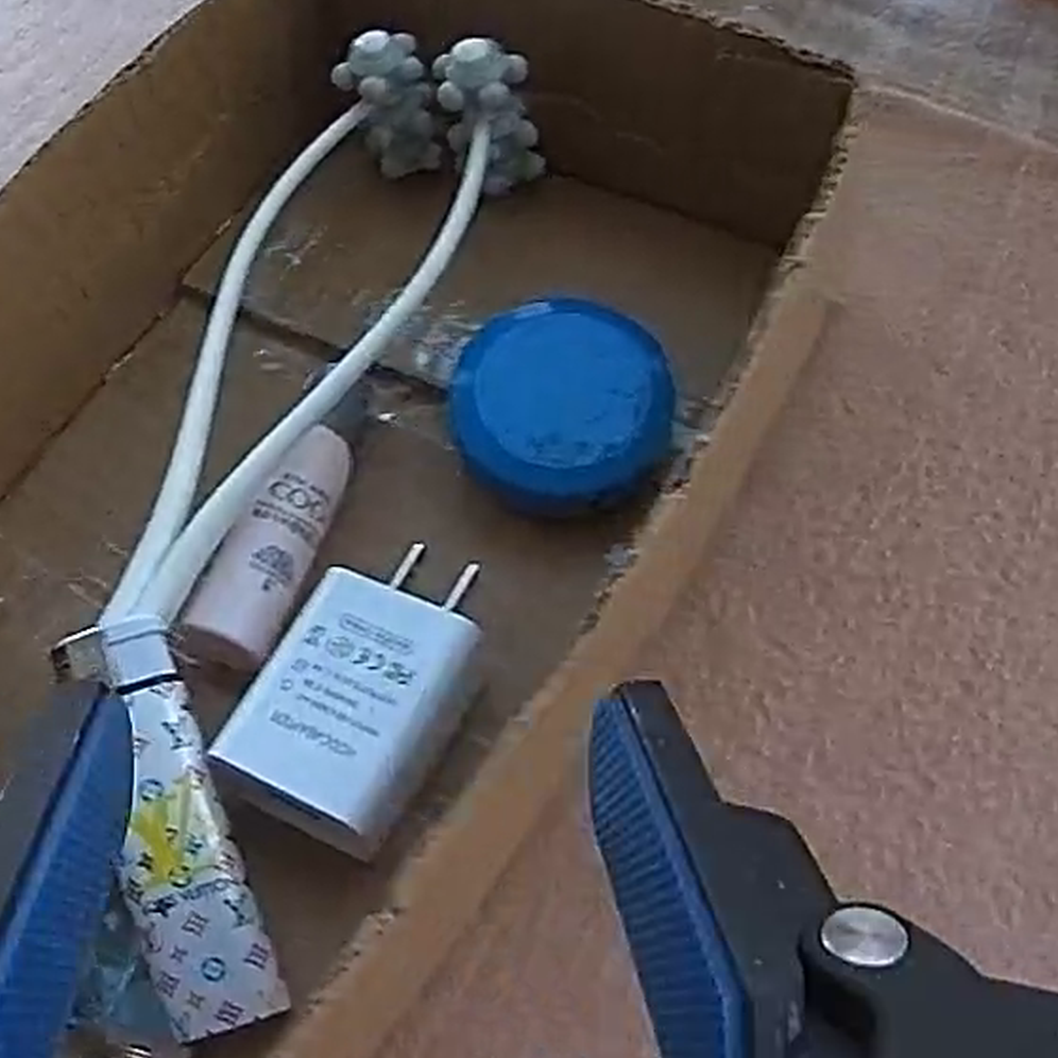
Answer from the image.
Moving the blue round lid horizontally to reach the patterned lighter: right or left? Left
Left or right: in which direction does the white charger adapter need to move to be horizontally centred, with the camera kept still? Right
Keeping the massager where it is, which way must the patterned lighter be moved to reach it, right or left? Right
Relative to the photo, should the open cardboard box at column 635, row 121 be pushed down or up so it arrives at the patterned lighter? Down
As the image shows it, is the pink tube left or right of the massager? Left
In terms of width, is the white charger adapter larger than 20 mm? Yes
